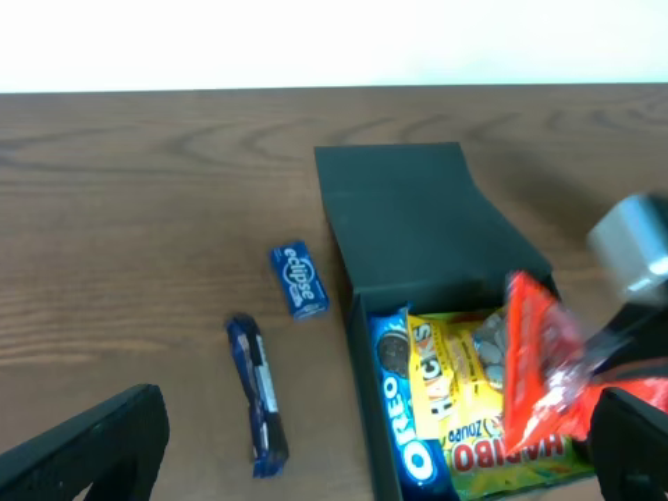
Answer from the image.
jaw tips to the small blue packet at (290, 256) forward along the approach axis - 0.347m.
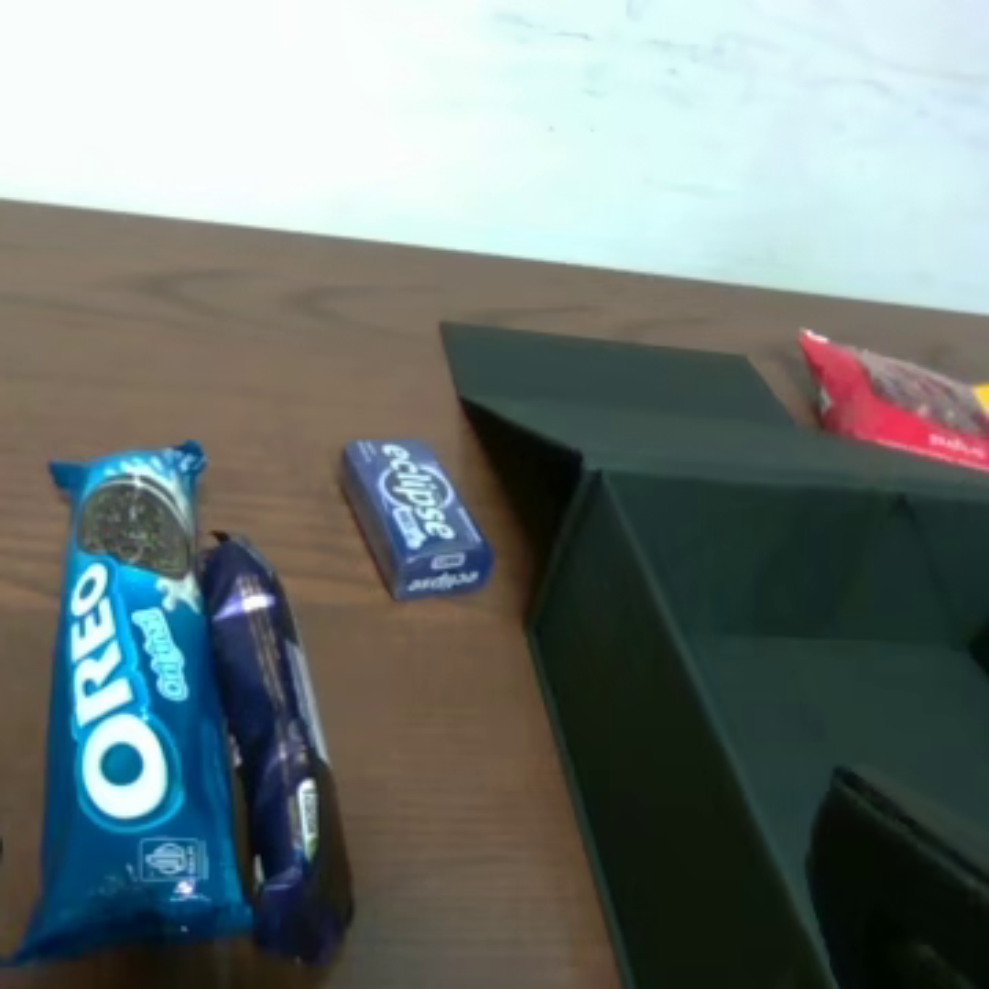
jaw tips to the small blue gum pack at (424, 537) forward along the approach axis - 0.228m.
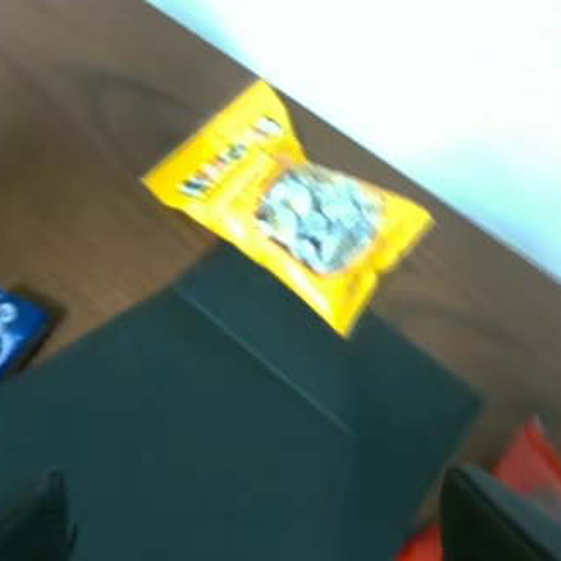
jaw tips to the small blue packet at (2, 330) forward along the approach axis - 0.206m.
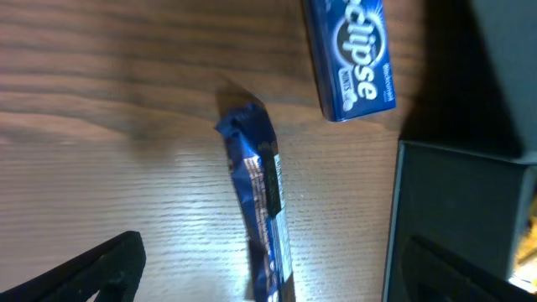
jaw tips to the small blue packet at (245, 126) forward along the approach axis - 0.064m.
